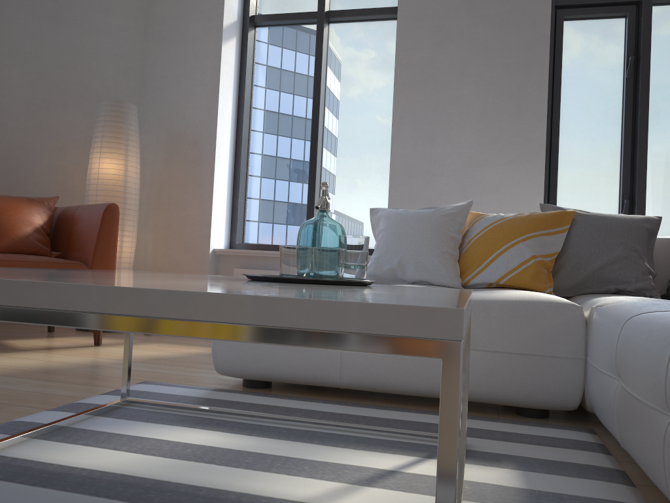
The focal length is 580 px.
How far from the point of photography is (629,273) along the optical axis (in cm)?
247

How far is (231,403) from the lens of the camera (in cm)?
197

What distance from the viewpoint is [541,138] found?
3732mm

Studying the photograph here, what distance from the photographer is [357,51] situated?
4.54 meters

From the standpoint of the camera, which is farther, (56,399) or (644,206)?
(644,206)

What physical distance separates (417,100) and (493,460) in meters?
2.90

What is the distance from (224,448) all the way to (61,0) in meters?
3.92

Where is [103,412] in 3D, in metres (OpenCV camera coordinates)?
(-0.70, 0.49, 1.76)

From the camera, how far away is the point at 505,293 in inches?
81.9

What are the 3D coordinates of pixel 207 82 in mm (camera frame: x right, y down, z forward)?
(-947, -1259, 4320)

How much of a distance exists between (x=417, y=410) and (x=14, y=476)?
1.25m

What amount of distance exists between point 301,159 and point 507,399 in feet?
9.92

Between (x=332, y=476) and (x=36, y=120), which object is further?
(x=36, y=120)

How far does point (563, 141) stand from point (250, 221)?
2439 mm

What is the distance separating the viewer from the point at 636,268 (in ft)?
8.13

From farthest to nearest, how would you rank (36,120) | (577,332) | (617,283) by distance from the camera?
(36,120)
(617,283)
(577,332)

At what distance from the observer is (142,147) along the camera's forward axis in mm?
4424

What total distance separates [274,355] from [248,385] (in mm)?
222

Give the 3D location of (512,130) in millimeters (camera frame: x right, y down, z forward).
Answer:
(1156, -786, 3777)

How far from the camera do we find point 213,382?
7.78ft

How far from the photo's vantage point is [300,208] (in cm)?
459

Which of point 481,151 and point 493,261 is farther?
point 481,151

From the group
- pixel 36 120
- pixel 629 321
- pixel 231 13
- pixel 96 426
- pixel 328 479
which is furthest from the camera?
pixel 231 13
